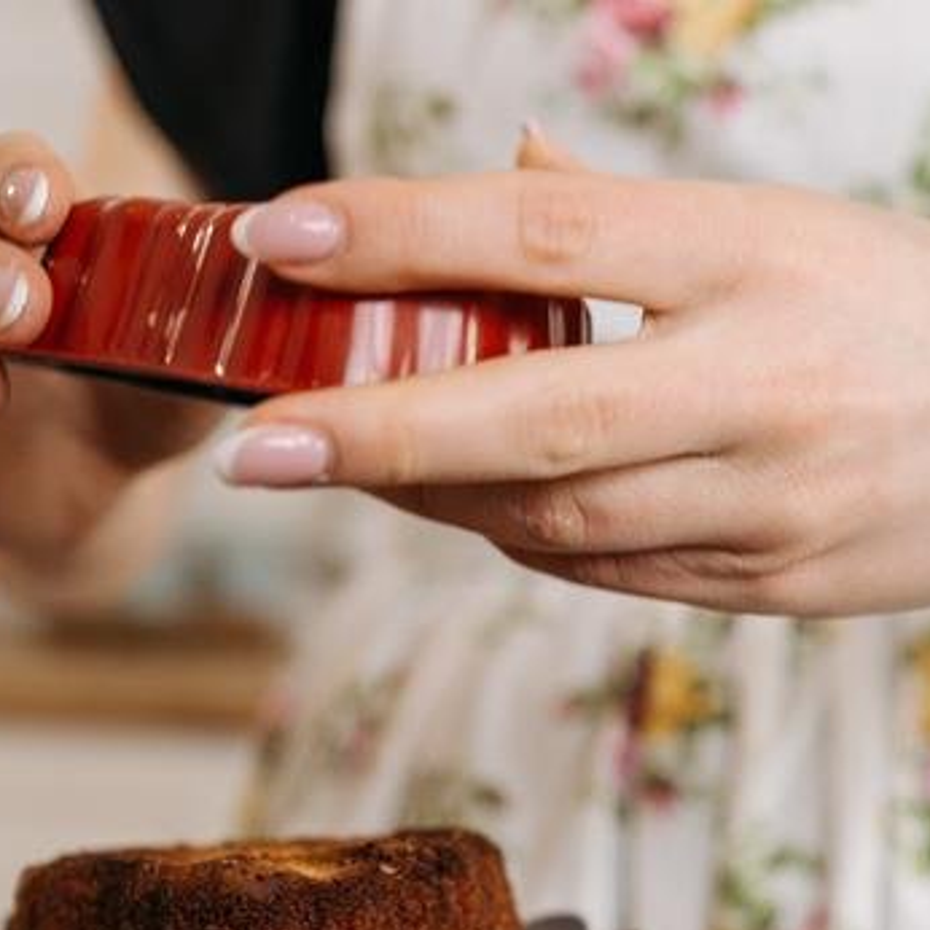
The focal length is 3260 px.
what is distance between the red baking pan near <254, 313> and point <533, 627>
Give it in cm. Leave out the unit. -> 40.4
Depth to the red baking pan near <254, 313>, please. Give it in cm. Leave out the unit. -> 62.9
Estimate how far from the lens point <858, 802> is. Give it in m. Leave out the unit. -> 0.971
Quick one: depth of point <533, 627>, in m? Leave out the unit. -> 1.029
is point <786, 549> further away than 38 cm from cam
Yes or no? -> Yes.
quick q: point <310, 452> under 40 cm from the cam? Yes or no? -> No.
